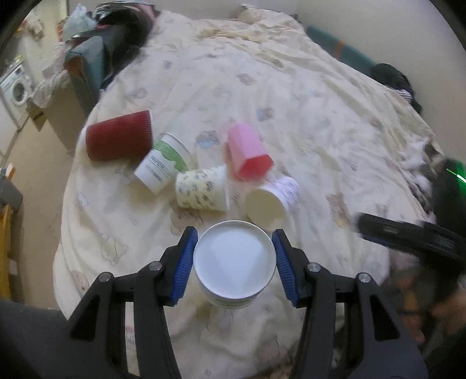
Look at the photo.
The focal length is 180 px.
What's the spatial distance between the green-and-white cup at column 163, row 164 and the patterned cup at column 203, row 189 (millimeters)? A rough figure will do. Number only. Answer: 73
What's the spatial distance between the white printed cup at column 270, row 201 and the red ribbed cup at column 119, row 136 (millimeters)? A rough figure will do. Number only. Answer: 249
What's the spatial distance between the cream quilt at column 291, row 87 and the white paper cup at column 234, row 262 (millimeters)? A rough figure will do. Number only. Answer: 568
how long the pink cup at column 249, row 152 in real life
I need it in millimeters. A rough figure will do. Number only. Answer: 111
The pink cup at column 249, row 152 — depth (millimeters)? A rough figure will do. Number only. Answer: 280
